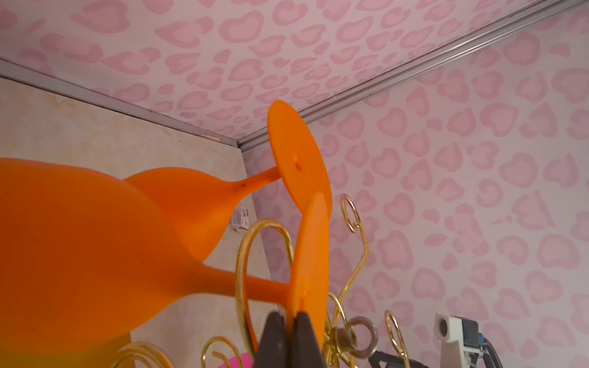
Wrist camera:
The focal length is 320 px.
Input: Which one is farther, camera-wise: point (336, 55) or point (35, 84)? Tell me briefly.
Output: Between point (336, 55) and point (35, 84), the object deeper in the scene is point (336, 55).
Input: Distance of point (321, 182) from the lens? Report lengths in centimetres. Tell me briefly.
Output: In camera coordinates, point (321, 182) has a depth of 22.2 cm.
Input: depth of point (549, 303)
Report lengths in centimetres. Tell me briefly.
Output: Point (549, 303) sits 70.7 cm from the camera.
